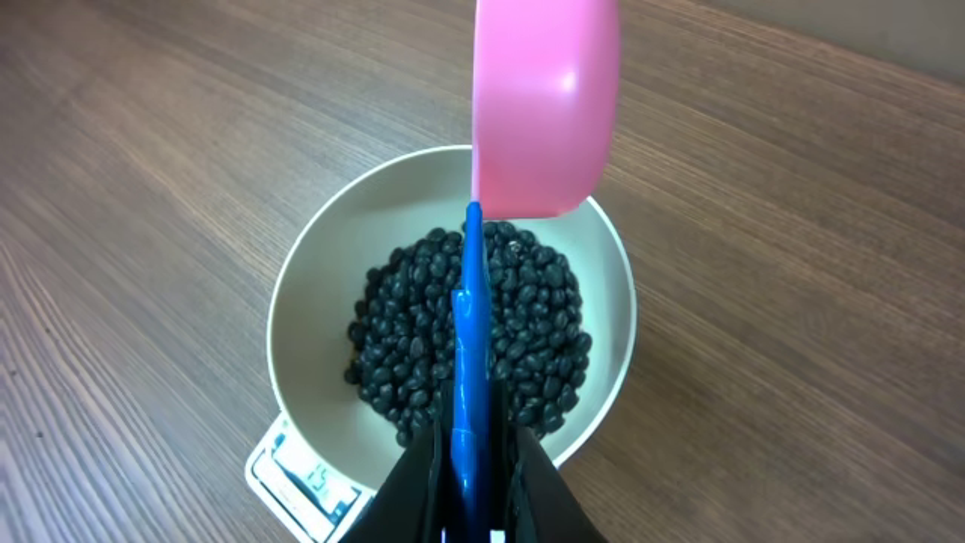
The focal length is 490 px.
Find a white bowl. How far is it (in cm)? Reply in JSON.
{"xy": [407, 198], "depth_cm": 27.2}
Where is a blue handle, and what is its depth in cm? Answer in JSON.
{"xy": [471, 299], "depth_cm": 9.6}
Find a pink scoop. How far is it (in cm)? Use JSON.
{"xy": [548, 39], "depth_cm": 10.4}
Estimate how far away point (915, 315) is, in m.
0.270
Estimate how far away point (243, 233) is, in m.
0.386
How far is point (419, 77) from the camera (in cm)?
41.1
